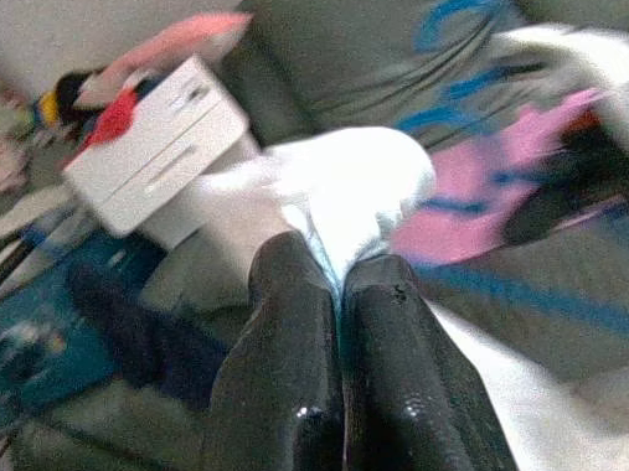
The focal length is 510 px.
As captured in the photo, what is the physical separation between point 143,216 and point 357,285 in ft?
3.307

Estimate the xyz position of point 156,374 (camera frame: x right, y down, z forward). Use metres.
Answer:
(-0.224, 0.198, 0.693)

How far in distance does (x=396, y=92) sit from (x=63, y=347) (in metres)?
0.912

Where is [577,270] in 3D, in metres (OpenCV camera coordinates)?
(0.370, 0.051, 0.717)

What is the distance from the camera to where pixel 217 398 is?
62 mm

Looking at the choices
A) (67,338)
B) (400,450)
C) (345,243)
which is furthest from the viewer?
(67,338)

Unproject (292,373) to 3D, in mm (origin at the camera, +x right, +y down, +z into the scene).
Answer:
(-3, 17, 59)

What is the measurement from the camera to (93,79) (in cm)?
119.7

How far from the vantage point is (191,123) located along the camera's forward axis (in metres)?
1.026

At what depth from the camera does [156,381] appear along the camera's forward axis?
0.699 meters

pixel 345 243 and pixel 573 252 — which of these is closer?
pixel 345 243

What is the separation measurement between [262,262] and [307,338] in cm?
2.5

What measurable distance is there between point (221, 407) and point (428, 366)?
2.6cm

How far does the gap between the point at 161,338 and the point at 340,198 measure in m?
0.611

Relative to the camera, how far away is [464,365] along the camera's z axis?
0.066m

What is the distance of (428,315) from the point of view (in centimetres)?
7.2

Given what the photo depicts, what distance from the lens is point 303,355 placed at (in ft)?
0.203

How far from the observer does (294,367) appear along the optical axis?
60mm

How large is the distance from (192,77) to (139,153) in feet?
0.626

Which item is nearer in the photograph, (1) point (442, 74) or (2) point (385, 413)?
(2) point (385, 413)

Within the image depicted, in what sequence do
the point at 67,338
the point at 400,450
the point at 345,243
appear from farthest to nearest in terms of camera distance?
the point at 67,338
the point at 345,243
the point at 400,450

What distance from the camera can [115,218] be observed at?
101.5 cm

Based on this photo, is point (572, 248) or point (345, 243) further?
point (572, 248)
